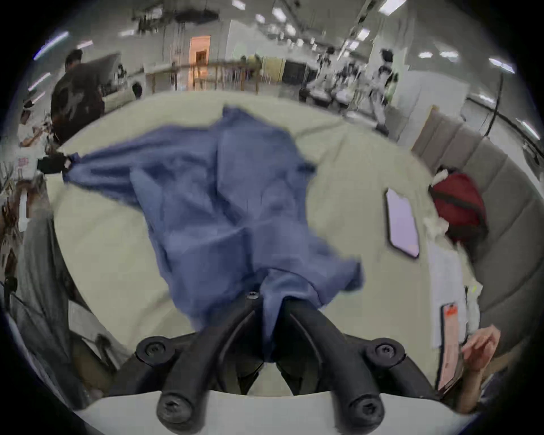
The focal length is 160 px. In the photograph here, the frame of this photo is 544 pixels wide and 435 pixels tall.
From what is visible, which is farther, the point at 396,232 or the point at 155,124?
the point at 155,124

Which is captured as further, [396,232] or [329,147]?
[329,147]

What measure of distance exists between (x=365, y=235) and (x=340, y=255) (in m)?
0.06

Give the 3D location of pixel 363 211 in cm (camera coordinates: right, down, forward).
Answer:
(15.4, -1.0, 24.4)

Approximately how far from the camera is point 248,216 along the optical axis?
16.7 cm

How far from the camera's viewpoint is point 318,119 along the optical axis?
549 millimetres

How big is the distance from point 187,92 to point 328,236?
3.994 ft

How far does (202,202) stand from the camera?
181mm

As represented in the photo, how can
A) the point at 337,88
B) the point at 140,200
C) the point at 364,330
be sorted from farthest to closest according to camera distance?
the point at 337,88
the point at 140,200
the point at 364,330

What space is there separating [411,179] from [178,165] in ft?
2.06

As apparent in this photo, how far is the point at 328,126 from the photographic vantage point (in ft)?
1.68

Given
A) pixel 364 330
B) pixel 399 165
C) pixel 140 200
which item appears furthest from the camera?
pixel 399 165

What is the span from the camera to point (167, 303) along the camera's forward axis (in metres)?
0.12

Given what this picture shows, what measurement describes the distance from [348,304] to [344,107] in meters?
4.90

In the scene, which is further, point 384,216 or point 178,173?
point 384,216

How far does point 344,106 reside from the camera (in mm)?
3407

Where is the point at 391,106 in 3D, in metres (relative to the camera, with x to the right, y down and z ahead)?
(2.305, -2.132, 2.017)

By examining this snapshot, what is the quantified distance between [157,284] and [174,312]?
3.5 centimetres

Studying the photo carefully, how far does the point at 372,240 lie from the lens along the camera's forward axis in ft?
0.69

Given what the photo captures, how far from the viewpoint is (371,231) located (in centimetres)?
22.0

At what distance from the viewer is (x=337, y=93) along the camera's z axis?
10.796 feet

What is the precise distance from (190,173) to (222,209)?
0.10 metres

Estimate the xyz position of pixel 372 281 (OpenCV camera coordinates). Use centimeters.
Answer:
(12.8, 8.1, 16.9)
